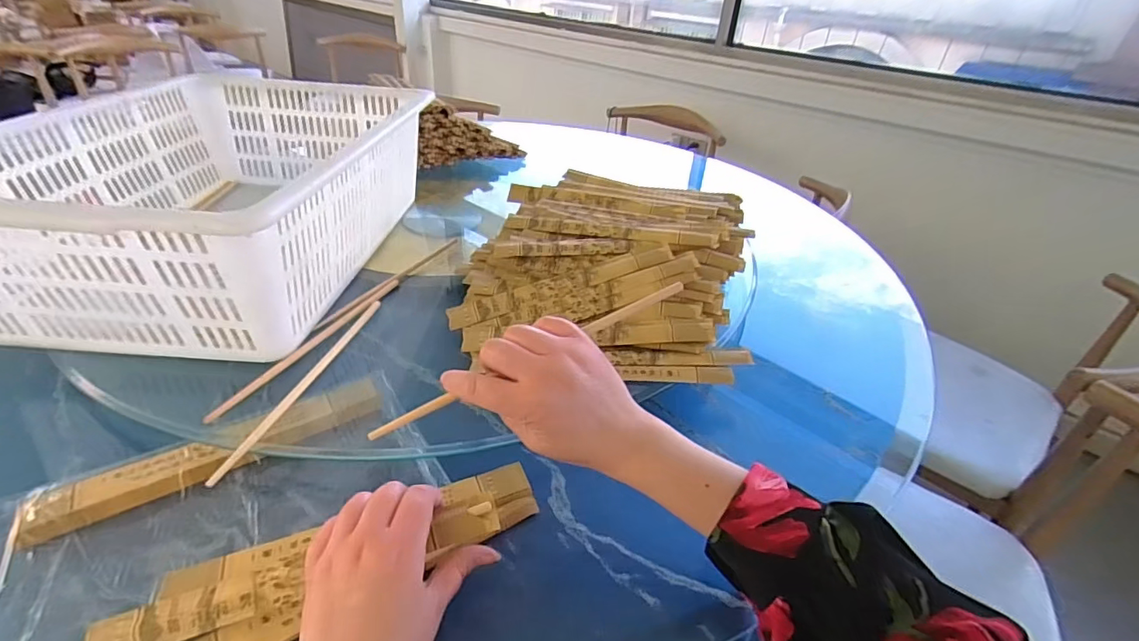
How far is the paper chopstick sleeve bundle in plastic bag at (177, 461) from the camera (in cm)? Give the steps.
Endpoints: (18, 526), (378, 390)
Real span ~ 32.1 cm
Span in pixels = sqrt((378 - 18)**2 + (526 - 390)**2) = 385 px
Focal length ~ 510 px
Depth = focal length * real span / span in pixels = 510 * 32.1 / 385 = 42.5 cm
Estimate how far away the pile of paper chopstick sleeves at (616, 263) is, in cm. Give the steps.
Endpoints: (446, 315), (751, 357)
Real span ~ 37.4 cm
Span in pixels = sqrt((751 - 446)**2 + (357 - 315)**2) = 308 px
Depth = focal length * real span / span in pixels = 510 * 37.4 / 308 = 61.9 cm
